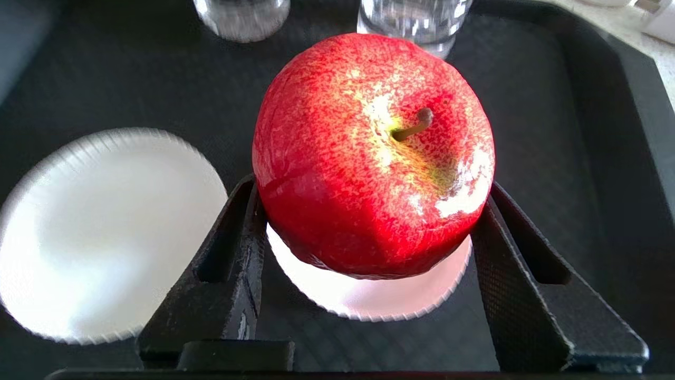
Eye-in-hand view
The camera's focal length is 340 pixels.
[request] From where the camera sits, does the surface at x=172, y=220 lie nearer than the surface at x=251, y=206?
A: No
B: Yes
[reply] A
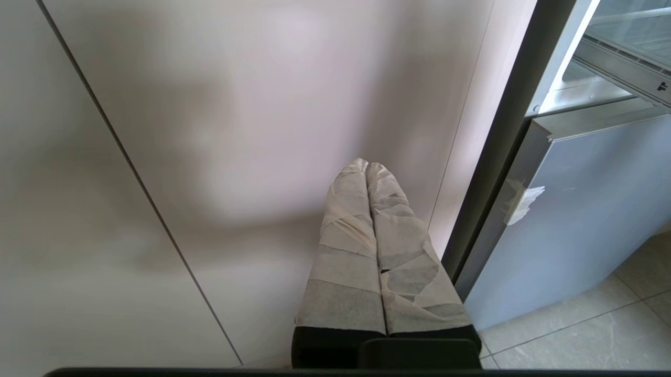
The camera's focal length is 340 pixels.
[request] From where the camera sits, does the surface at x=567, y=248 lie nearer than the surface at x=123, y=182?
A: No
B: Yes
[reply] A
